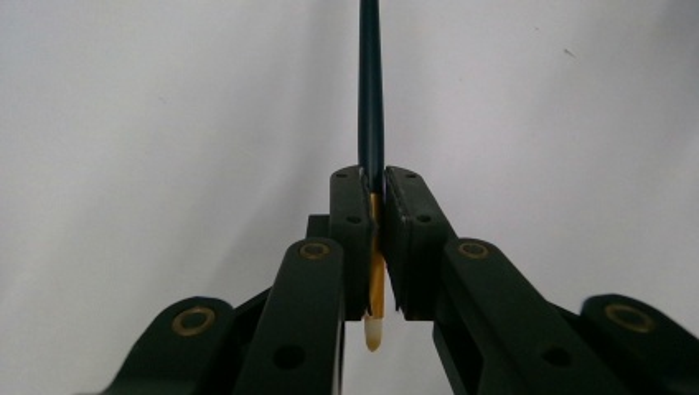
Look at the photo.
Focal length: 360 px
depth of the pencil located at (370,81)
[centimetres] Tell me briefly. Along the camera's viewing axis, the pencil located at (370,81) is 9.9 cm out.
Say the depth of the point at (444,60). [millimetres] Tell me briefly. The depth of the point at (444,60) is 165 mm.
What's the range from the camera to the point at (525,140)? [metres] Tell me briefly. The range from the camera to the point at (525,140) is 0.163 m.
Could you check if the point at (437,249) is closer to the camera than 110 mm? yep
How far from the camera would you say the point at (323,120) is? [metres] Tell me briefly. The z-distance from the camera to the point at (323,120) is 0.159 m.
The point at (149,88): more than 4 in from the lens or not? yep
